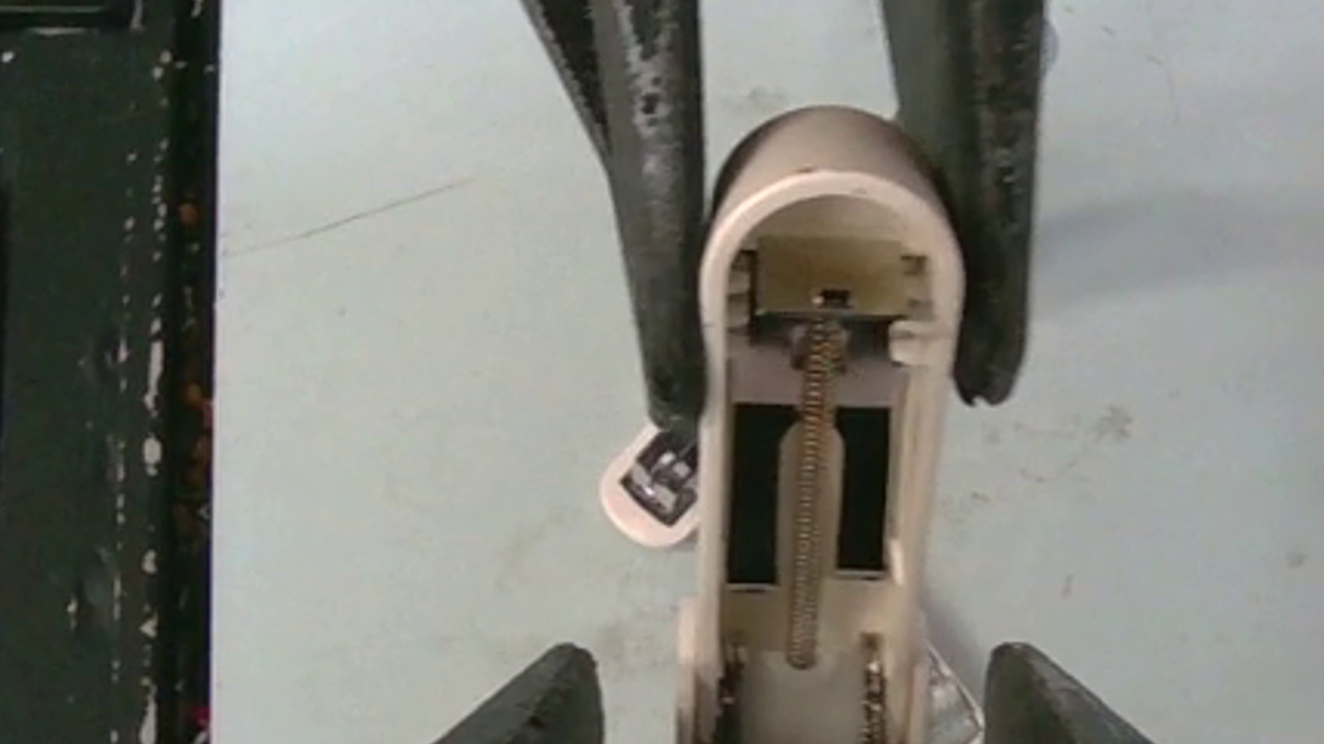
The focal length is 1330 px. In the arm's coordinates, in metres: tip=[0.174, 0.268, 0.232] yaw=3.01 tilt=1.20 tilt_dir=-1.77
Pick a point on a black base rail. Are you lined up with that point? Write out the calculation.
Black base rail: at (57, 325)
Where the gripper would land if it went straight down: (785, 671)
Error right in the image ≈ -0.168 m
Error up in the image ≈ 0.133 m
Image right, in the arm's axes = (cos(yaw), sin(yaw)) = (cos(3.01), sin(3.01)) = (-0.991, 0.131)
Image up, in the arm's axes = (-sin(yaw), cos(yaw)) = (-0.131, -0.991)
Move = error right × image right + error up × image up = -0.168 × (-0.991, 0.131) + 0.133 × (-0.131, -0.991) = (0.149, -0.154) m
New position = tip + move = (0.174, 0.268) + (0.149, -0.154) = (0.323, 0.114) m
Length of the move = √(0.149² + (-0.154)²) = 0.214 m
Lined up (within 0.02 m)? 0.214 ≥ 0.02, so no
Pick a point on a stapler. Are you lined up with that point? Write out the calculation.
Stapler: at (807, 693)
Where the gripper would land if it went straight down: (785, 671)
Error right in the image ≈ 0.001 m
Error up in the image ≈ -0.005 m
Image right, in the arm's axes = (cos(yaw), sin(yaw)) = (cos(3.01), sin(3.01)) = (-0.991, 0.131)
Image up, in the arm's axes = (-sin(yaw), cos(yaw)) = (-0.131, -0.991)
Move = error right × image right + error up × image up = 0.001 × (-0.991, 0.131) + (-0.005) × (-0.131, -0.991) = (0.000, 0.005) m
New position = tip + move = (0.174, 0.268) + (0.000, 0.005) = (0.174, 0.273) m
Length of the move = √(0.000² + 0.005²) = 0.005 m
Lined up (within 0.02 m)? 0.005 < 0.02, so yes
